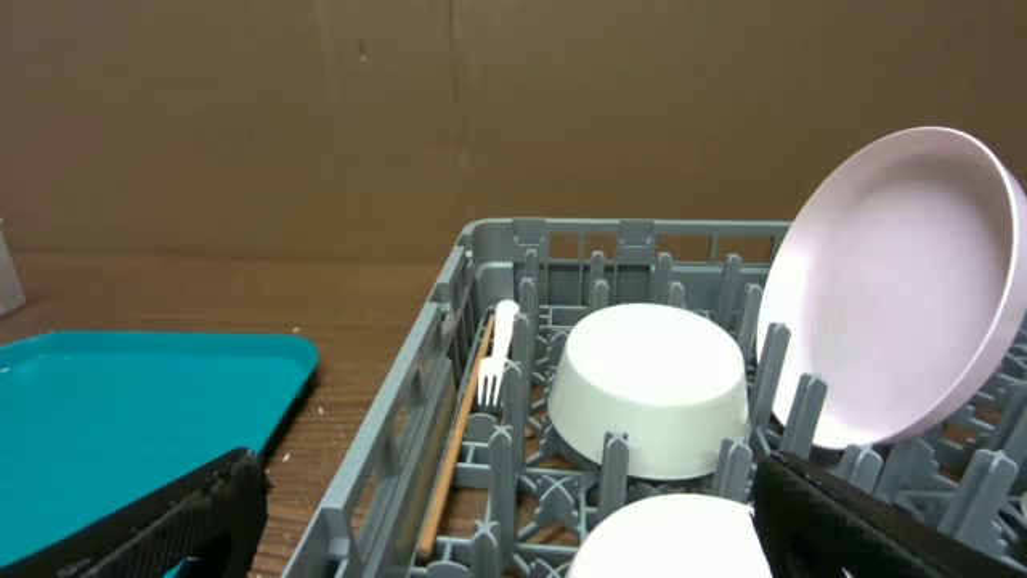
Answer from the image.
Does a 54 millimeters opening suffice to grasp the white dish at column 650, row 374 across its width? Yes or no? No
For this image, determine the depth of the fork at column 487, row 398. Report lengths in millimetres. 356
Which of these is closer to the viewer: the white dish at column 650, row 374 or the teal tray at column 130, row 403? white dish
